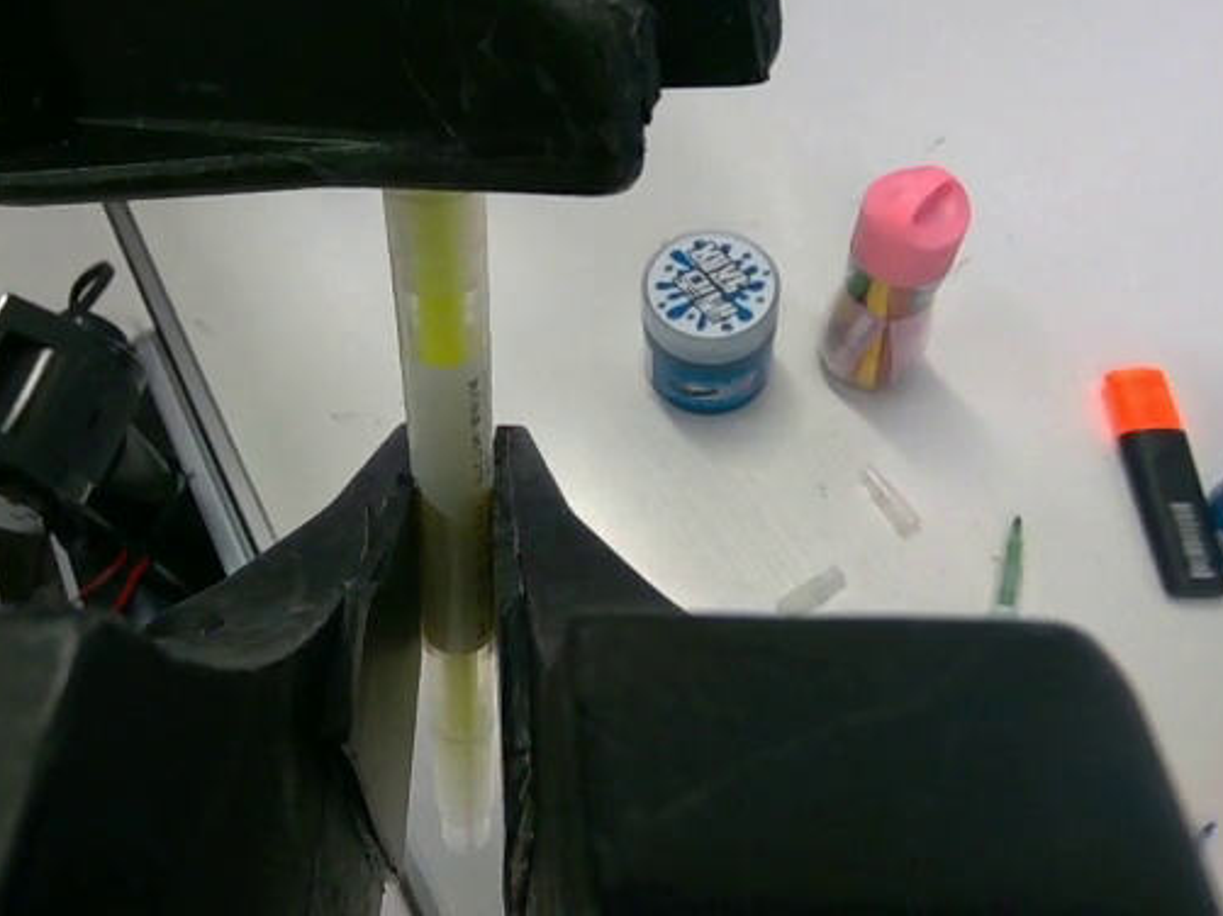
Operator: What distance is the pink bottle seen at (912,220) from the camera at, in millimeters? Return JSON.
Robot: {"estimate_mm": 372}
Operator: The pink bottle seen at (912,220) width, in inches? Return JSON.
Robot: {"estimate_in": 1.4}
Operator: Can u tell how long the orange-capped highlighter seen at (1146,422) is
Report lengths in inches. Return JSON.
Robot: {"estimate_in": 4.1}
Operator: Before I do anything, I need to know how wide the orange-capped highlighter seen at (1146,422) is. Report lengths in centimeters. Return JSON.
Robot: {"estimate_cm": 2.7}
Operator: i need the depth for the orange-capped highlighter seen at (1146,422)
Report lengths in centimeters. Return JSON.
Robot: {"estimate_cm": 42.8}
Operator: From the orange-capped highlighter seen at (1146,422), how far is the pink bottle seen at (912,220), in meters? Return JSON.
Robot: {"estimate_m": 0.166}
